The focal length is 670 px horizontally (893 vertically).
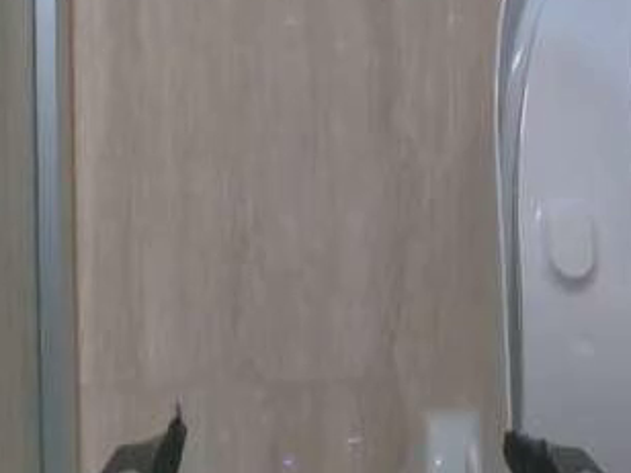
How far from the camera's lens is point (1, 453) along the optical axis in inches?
24.98

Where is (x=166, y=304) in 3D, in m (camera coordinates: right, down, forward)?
(-0.168, 0.057, 0.743)

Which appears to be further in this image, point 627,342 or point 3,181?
point 3,181

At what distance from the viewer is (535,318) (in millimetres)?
411

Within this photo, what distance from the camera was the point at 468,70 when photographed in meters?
0.776

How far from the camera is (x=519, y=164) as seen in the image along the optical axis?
439 mm

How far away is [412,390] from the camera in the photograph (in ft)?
2.479

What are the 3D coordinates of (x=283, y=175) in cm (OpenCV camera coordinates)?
(-3.9, -5.2, 75.9)

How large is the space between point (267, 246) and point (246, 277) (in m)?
0.035

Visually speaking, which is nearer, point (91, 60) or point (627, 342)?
point (627, 342)

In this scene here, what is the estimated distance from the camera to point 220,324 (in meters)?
0.745

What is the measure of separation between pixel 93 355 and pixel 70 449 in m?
0.078

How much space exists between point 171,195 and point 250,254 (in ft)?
0.336

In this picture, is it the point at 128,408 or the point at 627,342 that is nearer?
the point at 627,342

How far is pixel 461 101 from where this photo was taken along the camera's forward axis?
0.774 m

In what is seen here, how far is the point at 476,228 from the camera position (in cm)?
76.6

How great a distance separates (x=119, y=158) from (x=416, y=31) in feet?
1.169

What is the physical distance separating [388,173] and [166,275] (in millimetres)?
265

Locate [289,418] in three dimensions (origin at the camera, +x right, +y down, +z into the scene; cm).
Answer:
(-3.1, 15.3, 74.1)

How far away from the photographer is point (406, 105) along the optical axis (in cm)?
77.1

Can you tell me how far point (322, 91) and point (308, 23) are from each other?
6.1 centimetres
